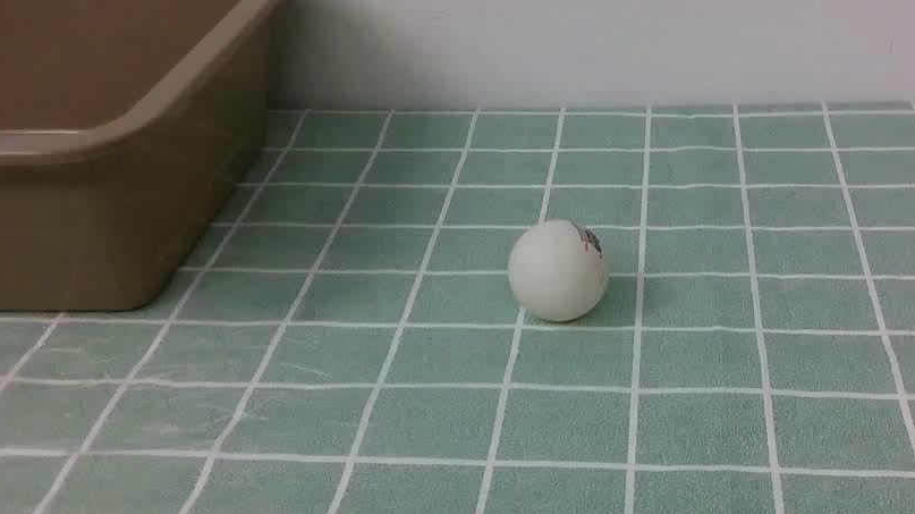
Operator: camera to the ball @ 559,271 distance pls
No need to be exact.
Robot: Its depth is about 0.40 metres.
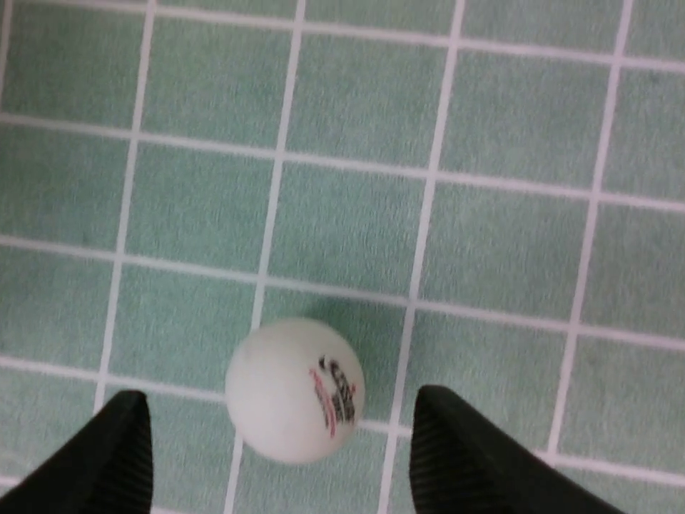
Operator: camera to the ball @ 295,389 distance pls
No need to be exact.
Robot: Its depth is about 0.17 metres.
